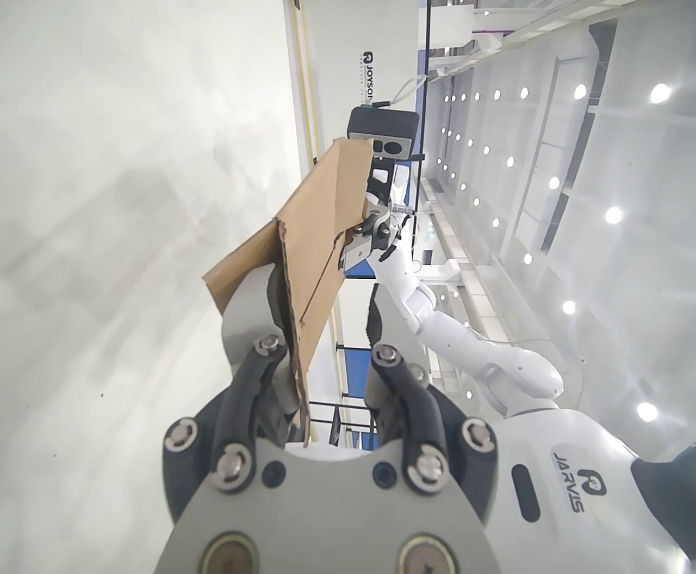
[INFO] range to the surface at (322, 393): 3.62 metres
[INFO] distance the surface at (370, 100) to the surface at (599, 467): 2.95 metres
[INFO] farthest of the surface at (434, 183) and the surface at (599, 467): the surface at (434, 183)
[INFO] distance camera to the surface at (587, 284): 3.79 metres
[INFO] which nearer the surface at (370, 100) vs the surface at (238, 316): the surface at (238, 316)
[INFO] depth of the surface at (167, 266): 0.24 metres
